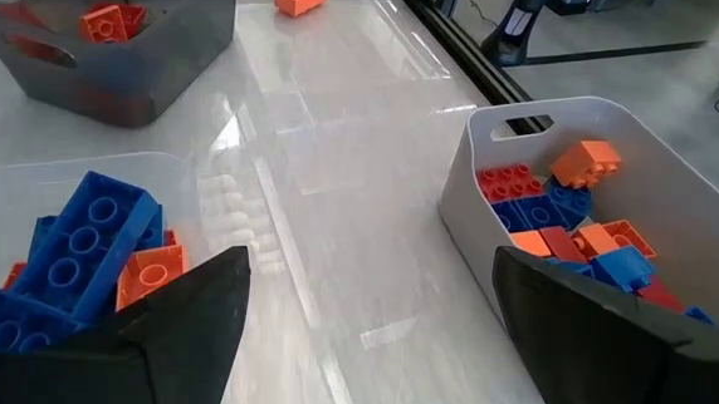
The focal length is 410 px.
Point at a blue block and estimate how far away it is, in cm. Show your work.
Pixel: (68, 279)
Opposite edges: (52, 306), (123, 183)
Apparent size = √((123 - 52)² + (306 - 183)²) = 142 px
True size ≈ 6.2 cm
Distance from the camera = focal length · true size / apparent size = 410 · 6.2 / 142 = 17.9 cm
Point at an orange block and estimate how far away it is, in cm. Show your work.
Pixel: (590, 161)
Opposite edges: (573, 145), (596, 181)
Apparent size = √((596 - 573)² + (181 - 145)²) = 43 px
True size ≈ 3.2 cm
Distance from the camera = focal length · true size / apparent size = 410 · 3.2 / 43 = 30.5 cm
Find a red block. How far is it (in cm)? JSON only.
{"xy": [559, 242], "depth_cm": 27.2}
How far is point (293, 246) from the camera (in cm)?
28.6
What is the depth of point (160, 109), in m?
0.344
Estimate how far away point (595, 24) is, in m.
2.616
